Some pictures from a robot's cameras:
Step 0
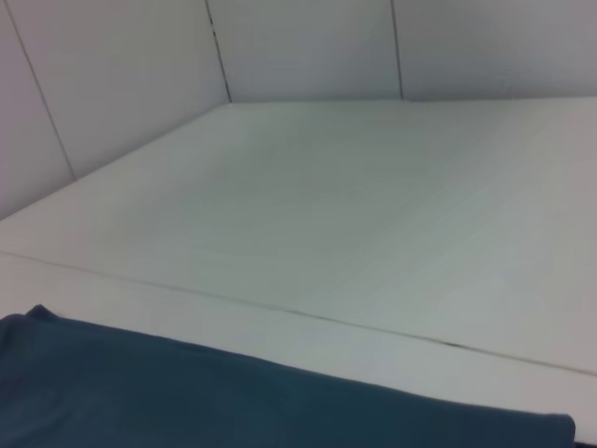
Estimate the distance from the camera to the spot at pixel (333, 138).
94.3 centimeters
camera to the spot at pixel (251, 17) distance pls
113.0 centimeters
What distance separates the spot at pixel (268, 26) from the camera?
112.0 centimeters
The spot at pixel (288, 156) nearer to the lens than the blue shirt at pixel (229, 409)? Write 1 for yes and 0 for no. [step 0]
0
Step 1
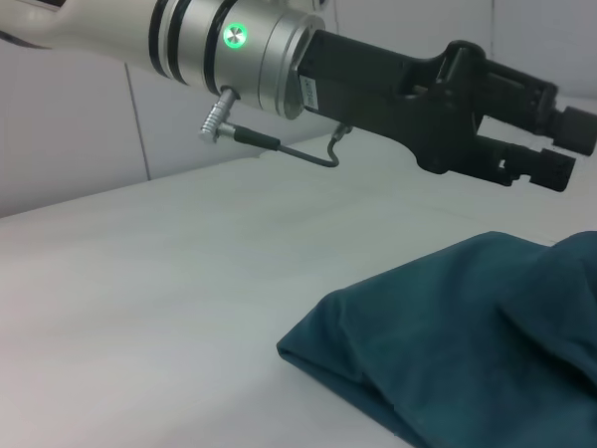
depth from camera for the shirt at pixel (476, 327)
44.1 centimeters
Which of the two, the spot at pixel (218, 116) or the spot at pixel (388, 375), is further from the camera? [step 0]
the spot at pixel (218, 116)
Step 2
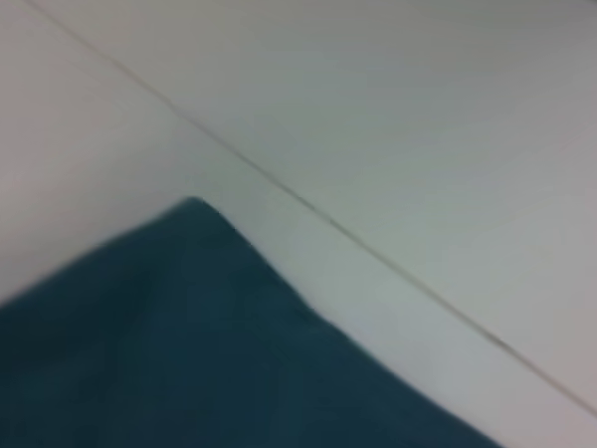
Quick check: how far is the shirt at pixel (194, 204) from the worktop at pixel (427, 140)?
20.2 centimeters
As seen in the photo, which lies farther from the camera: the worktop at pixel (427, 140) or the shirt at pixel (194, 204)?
the worktop
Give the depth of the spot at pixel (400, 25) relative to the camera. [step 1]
115.1 centimeters
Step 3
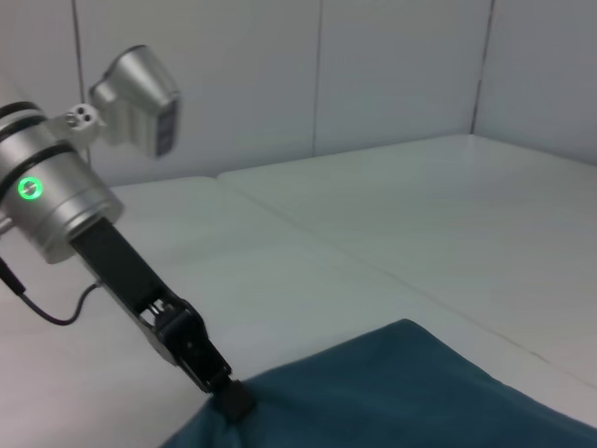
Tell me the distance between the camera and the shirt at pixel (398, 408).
42.6 centimeters
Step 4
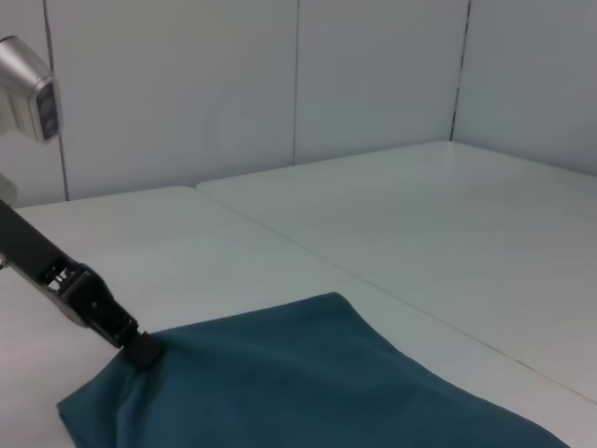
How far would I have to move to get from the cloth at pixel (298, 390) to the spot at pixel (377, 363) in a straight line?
7.1 centimeters
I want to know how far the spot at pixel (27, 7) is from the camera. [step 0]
90.9 centimeters
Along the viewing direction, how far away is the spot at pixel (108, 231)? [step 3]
36.7 centimeters
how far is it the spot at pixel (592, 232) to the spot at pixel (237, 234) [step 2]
25.9 centimeters
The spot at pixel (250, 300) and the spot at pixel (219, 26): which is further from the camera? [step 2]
the spot at pixel (219, 26)
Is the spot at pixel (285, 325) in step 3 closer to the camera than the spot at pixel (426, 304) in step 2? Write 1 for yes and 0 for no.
0
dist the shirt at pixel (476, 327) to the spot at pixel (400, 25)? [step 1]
84.4 centimeters
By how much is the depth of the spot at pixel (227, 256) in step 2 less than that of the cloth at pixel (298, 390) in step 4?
12.5 centimeters
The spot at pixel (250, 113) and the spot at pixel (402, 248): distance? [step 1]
50.8 centimeters
